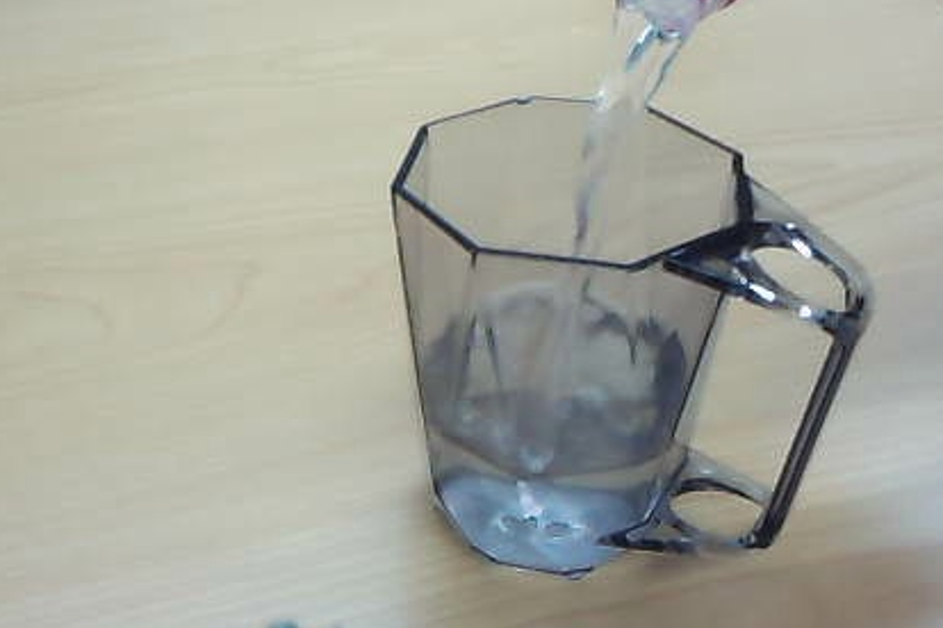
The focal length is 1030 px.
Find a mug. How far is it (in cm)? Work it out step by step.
Position in the image: (559, 358)
Edge pixels: (413, 356), (868, 291)
Size in pixels = √((868 − 413)² + (356 − 291)²) = 460 px
Physical size ≈ 10.0 cm
Depth = focal length × physical size / size in pixels = 1030 × 10.0 / 460 = 22.4 cm
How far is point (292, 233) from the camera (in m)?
0.41
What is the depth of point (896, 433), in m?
0.31
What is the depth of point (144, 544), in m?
0.28
